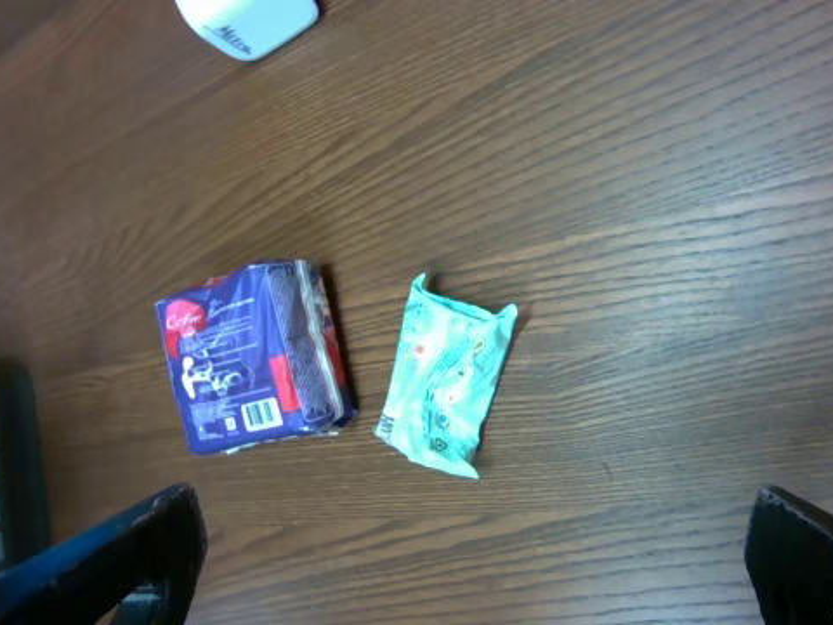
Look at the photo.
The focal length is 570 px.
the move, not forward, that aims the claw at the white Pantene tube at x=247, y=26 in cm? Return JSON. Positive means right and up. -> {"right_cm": -17.2, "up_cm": 9.0}
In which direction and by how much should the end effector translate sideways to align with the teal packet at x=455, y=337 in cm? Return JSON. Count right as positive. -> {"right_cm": -1.2}
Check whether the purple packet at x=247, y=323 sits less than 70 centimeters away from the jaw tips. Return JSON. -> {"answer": true}
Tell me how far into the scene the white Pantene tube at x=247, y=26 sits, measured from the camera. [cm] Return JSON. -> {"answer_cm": 41.9}
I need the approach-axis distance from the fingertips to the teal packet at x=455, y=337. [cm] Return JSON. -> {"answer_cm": 23.7}
